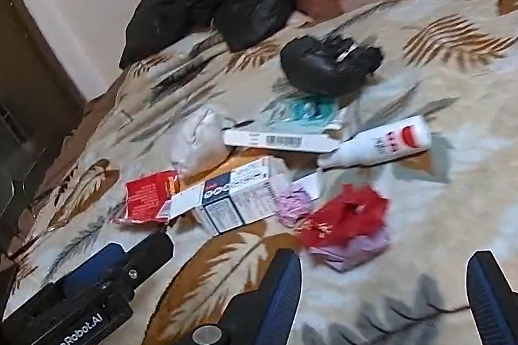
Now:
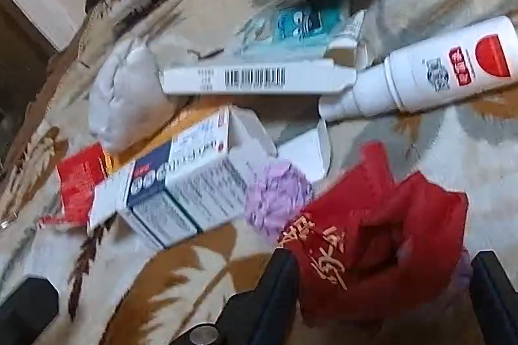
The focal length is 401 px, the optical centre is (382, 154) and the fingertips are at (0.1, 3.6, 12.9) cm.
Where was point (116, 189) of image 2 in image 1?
[193, 195]
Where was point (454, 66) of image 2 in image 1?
[389, 141]
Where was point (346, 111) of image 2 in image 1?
[333, 163]
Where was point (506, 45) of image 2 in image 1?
[417, 131]
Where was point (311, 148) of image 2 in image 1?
[313, 182]
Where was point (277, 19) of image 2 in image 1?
[293, 106]
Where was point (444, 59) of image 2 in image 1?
[384, 137]
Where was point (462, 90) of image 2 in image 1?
[394, 154]
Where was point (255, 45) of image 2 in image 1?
[279, 121]
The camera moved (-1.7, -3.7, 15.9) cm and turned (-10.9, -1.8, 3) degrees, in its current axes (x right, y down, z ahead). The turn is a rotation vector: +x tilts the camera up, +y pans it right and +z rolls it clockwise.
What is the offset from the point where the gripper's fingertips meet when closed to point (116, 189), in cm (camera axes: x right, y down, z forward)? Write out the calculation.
In image 1: (193, 195)
Lens distortion: too large to triangulate
Depth by eye ≈ 18.4 cm
Right of the camera ≈ -14.5 cm
Down from the camera ≈ 1.9 cm
From the fingertips = (right, down, depth) − fingertips = (-14.5, 1.9, 18.4) − (0.1, 3.6, 12.9) = (-14.6, -1.7, 5.5) cm
If I closed now, would that point be between the fingertips? no
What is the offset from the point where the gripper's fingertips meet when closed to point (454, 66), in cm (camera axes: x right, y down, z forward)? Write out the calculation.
In image 1: (389, 141)
Lens distortion: small
Without the rotation = (389, 141) rotated by (10.9, 1.8, -3) degrees = (399, 62)
Parallax in x = 399 − 454 = -55 px
Pixels from centre = 399 − 382 = 17 px
Depth = (focal length × move right − pixels from centre × move ahead) / parallax = (401 × (-1.7) − 17 × 15.9) / (-55) = (-681.7 − 270.3) / (-55) = -952 / (-55) = 17.3 cm
Right of the camera = (x − centre x) × depth / focal length = (454 − 382) × 17.3 / 401 = 3.1 cm
Down from the camera = (y − centre y) × depth / focal length = (66 − 154) × 17.3 / 401 = -3.8 cm
From the fingertips = (right, down, depth) − fingertips = (3.1, -3.8, 17.3) − (0.1, 3.6, 12.9) = (3.0, -7.4, 4.4) cm
If I closed now, would that point be between the fingertips? no
